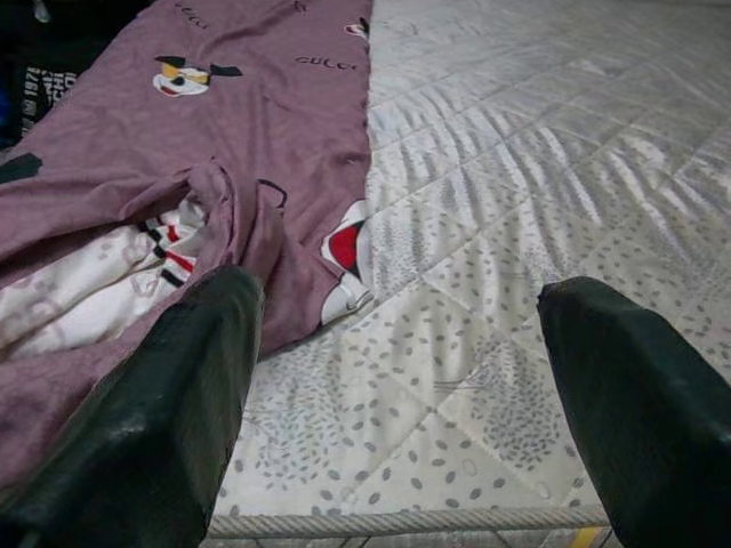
Estimate how far the surface at x=386, y=528 lies from the surface at x=263, y=403 in the physical scene. (in inches) Use a full sentence.

Measured in 3D, the distance from the surface at x=263, y=403 to the surface at x=386, y=528 is 4.5 in.

For this photo, is the surface at x=592, y=268 or the surface at x=215, y=91 closer to the camera? Use a full sentence.

Measured from the camera, the closer of the surface at x=592, y=268 and the surface at x=215, y=91 is the surface at x=592, y=268.

Depth estimate for the surface at x=273, y=442, please. (in inches) Use a full sentence.

The surface at x=273, y=442 lies at roughly 11.9 in from the camera.

ok so the surface at x=386, y=528 and the surface at x=19, y=204, which one is further away from the camera in this shot
Use a full sentence.

When the surface at x=386, y=528 and the surface at x=19, y=204 are compared by camera distance, the farther is the surface at x=19, y=204.

